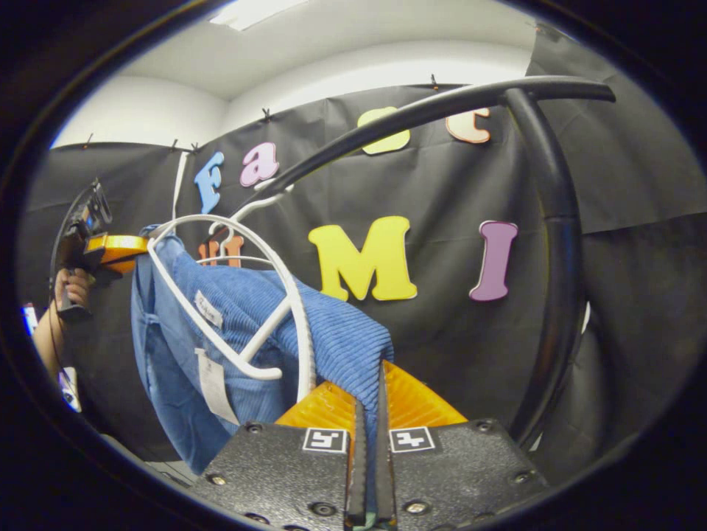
Prompt: the camera and the spot at <426, 144> more than 1.2 m apart? Return a boolean.
Response: False

Prompt: Between the spot at <315, 400> and the spot at <290, 119>, which is nearer the lens?
Response: spot at <315, 400>

Prompt: How much extra distance from the camera does the spot at <194, 146> have compared with the spot at <334, 269> (metres)? Number only.
Response: 0.267

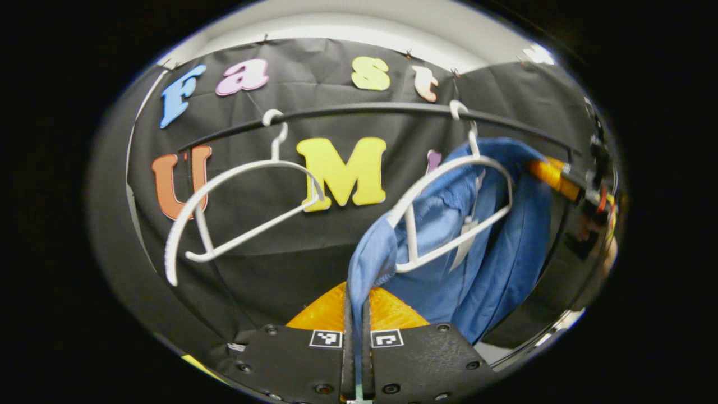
Prompt: the camera and the spot at <292, 156> more than 0.9 m apart? Return a boolean.
Response: False

Prompt: Between the spot at <416, 173> and the spot at <345, 181>, which is nearer the lens?
Response: spot at <345, 181>

Prompt: How much extra distance from the camera does the spot at <406, 161> have compared with the spot at <341, 147> (metres)? Number only.
Response: 0.113

